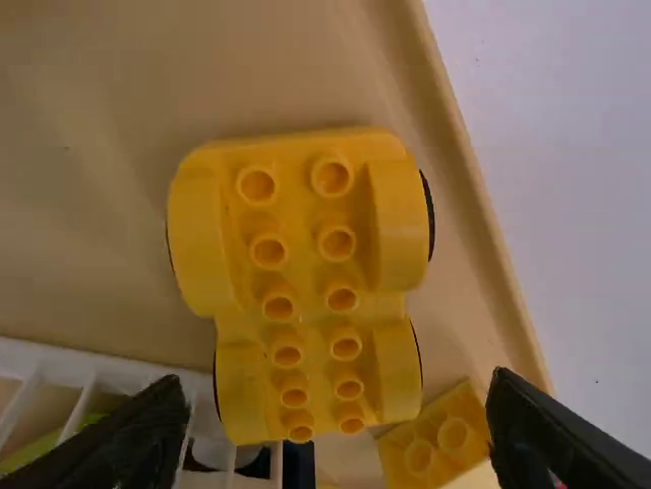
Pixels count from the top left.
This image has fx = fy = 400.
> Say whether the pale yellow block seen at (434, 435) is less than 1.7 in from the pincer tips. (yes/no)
No
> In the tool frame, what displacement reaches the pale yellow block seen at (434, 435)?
1.4 in right, 2.1 in down and 1.2 in forward
